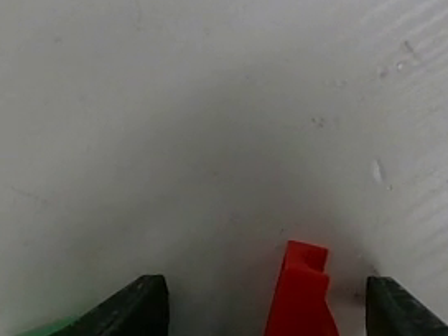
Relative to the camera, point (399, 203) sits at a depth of 14.0 centimetres.
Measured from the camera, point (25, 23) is 14.0 centimetres away.
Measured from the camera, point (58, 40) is 14.0 centimetres away.
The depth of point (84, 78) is 14.1 centimetres.
